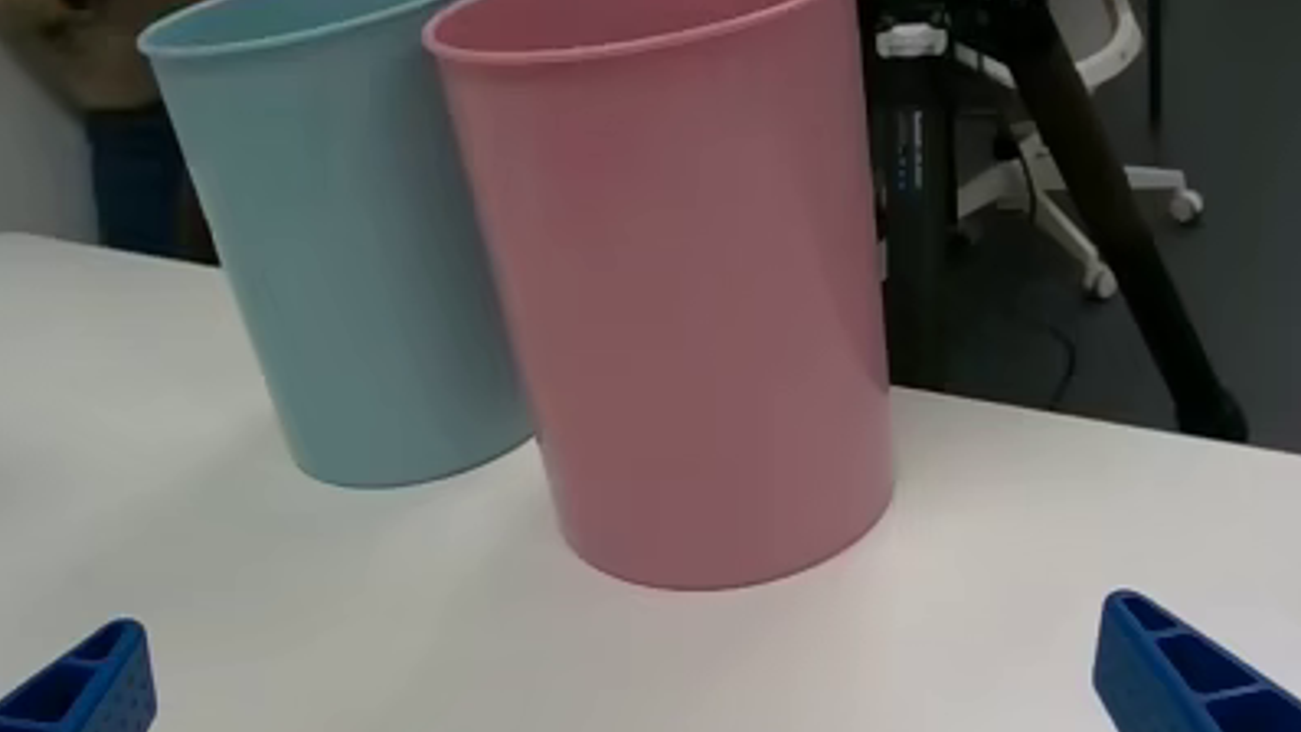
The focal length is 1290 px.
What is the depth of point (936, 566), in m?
0.484
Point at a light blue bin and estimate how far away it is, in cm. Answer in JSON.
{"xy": [321, 151], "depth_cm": 53.6}
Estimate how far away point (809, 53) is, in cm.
42.8
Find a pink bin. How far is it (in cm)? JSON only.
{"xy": [678, 217], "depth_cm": 43.1}
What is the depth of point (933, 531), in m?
0.504
